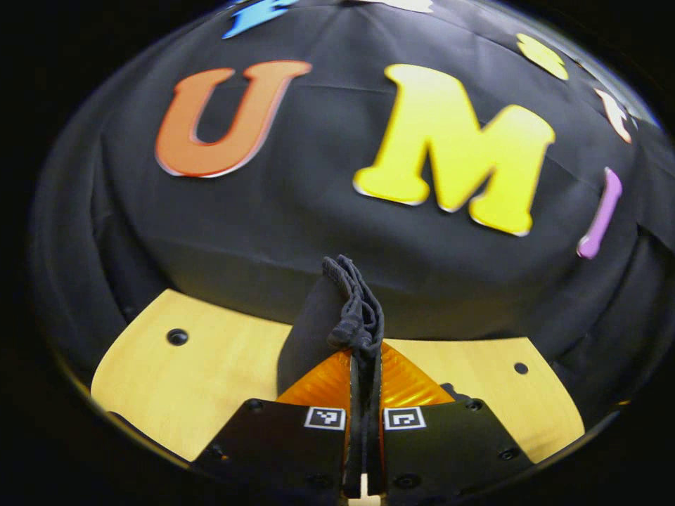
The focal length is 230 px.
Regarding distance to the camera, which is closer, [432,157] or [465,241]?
[432,157]

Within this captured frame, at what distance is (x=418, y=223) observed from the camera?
1.135ft

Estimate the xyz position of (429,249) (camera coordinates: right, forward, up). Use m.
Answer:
(0.156, 0.362, 0.006)

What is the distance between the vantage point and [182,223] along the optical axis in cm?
39.1

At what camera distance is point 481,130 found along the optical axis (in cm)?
26.3

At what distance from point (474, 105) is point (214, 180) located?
0.473 m

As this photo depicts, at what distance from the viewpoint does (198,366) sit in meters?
0.321

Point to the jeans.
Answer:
[354, 309]

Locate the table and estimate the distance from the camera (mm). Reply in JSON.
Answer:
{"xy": [203, 365], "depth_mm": 329}

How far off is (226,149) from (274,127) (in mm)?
98

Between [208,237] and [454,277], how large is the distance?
0.484 meters

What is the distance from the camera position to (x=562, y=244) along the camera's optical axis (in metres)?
0.320

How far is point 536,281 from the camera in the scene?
368 mm

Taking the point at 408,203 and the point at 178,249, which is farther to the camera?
the point at 178,249

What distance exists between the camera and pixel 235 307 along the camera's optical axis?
0.484 meters

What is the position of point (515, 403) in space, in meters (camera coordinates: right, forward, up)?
(0.384, 0.280, -0.390)

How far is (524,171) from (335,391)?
1.470 feet

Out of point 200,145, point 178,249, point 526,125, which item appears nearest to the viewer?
point 526,125

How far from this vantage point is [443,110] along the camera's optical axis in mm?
262
